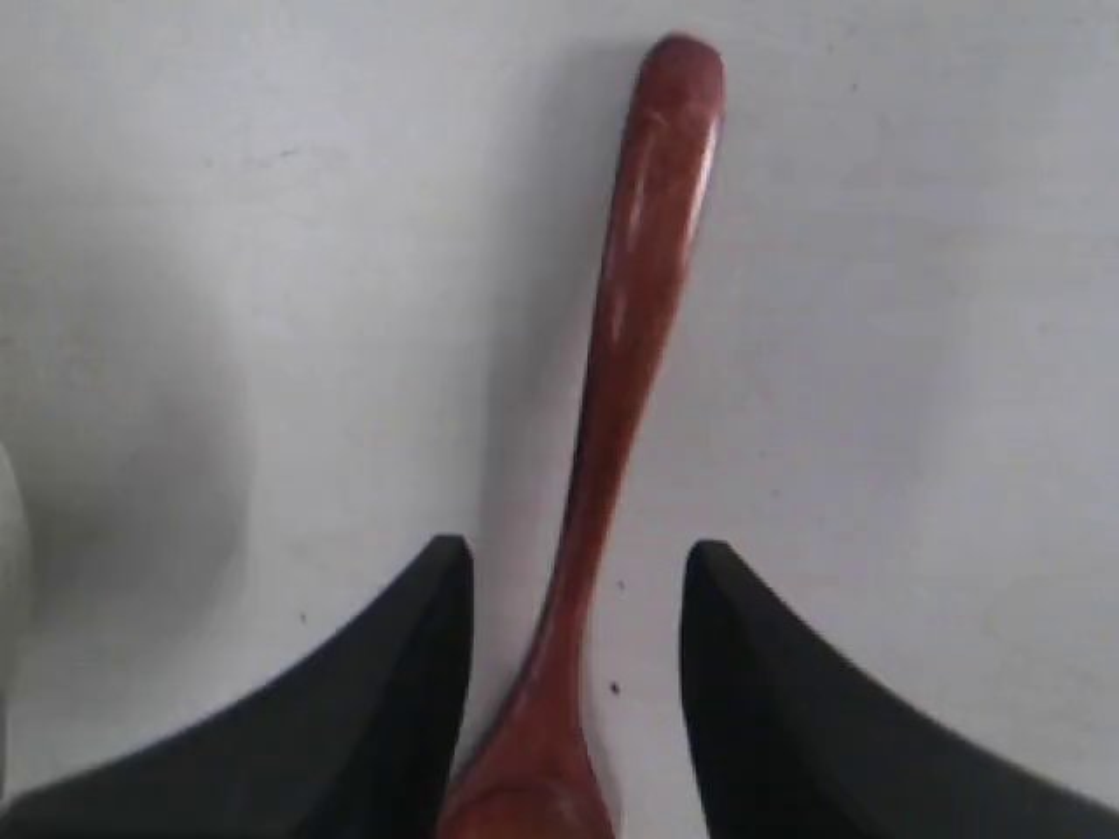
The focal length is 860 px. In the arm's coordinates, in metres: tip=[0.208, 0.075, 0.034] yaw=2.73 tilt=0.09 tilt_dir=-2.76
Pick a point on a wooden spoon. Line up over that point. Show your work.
Wooden spoon: pixel (639, 298)
Going straight down, the gripper lands at: (549, 503)
Error right in the picture ≈ 0.013 m
Error up in the picture ≈ 0.040 m
Picture right, in the arm's axes = (cos(yaw), sin(yaw)) = (cos(2.73), sin(2.73)) = (-0.916, 0.400)
Picture up, in the arm's axes = (-sin(yaw), cos(yaw)) = (-0.400, -0.916)
Move = error right * picture right + error up * picture up = 0.013 * (-0.916, 0.400) + 0.040 * (-0.400, -0.916) = (-0.028, -0.031) m
New position = tip + move = (0.208, 0.075) + (-0.028, -0.031) = (0.180, 0.044) m
Length of the move = sqrt((-0.028)^2 + (-0.031)^2) = 0.042 m
Lined up before the move (within 0.02 m)? 0.042 >= 0.02, so no
